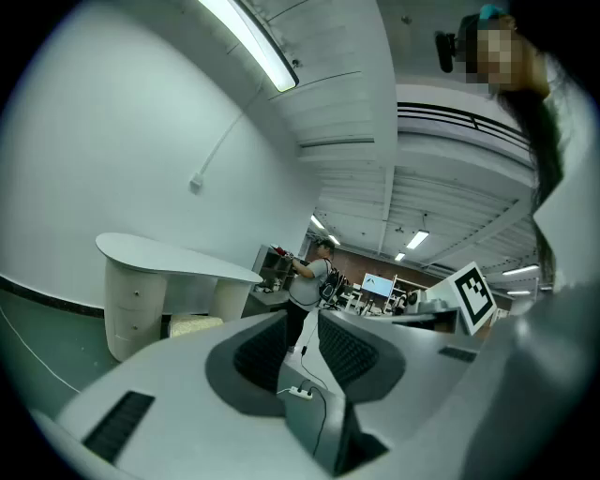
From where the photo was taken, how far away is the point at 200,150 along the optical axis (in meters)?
0.91

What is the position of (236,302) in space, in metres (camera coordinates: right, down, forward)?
(-0.497, 0.490, 1.006)

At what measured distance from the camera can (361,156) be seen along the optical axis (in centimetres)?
144.9

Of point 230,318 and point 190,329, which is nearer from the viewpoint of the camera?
point 190,329

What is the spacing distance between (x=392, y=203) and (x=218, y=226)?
2749 millimetres

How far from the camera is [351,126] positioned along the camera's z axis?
1256mm

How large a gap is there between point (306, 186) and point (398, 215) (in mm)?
1965

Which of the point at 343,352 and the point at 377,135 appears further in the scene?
the point at 377,135

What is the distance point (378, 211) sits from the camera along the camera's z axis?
8.979 feet

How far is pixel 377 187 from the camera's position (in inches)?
81.91

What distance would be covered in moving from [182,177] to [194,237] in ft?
1.69

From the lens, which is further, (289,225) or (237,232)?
(289,225)

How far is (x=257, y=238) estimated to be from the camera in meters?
1.68

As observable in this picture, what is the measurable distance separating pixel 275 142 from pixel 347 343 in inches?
75.58

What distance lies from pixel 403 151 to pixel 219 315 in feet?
7.21

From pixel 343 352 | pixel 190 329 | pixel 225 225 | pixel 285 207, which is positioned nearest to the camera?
pixel 343 352

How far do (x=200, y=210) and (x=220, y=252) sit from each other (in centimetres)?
46.7

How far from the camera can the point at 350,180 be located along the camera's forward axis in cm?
219.5

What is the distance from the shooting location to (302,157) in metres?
1.86

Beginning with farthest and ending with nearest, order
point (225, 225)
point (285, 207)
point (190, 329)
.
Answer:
point (285, 207), point (225, 225), point (190, 329)

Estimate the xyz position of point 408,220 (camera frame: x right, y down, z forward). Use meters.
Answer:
(2.268, -0.406, 2.542)

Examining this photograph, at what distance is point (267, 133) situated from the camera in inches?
54.16

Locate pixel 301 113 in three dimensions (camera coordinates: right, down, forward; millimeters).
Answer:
(15, -1448, 1307)
